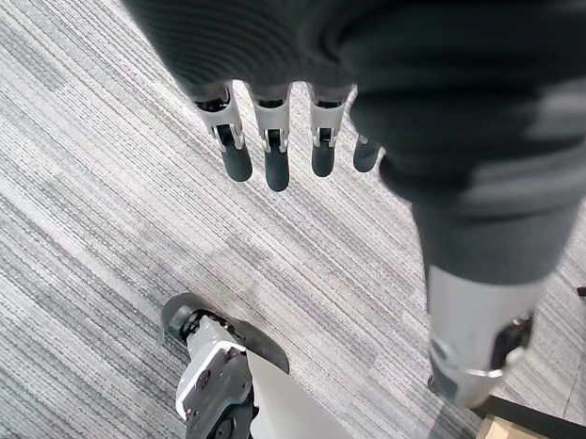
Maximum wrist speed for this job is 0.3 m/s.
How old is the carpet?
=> Can't tell from the photo.
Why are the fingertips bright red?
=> They aren't red; they're dark grey.
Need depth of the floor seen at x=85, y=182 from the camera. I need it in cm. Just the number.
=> 40.7
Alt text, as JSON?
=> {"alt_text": "View from a robot's wrist of dark-tipped mechanical fingers above a grey striped carpet, with a white and dark robot leg and foot below."}
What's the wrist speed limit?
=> The wrist speed limit is 0.3 m/s.
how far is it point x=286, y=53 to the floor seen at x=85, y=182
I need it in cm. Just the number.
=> 44.8
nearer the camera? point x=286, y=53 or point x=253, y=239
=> point x=286, y=53
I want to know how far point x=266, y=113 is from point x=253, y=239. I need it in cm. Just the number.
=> 33.0
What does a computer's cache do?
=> It keeps frequently used data close at hand so it can be accessed faster.
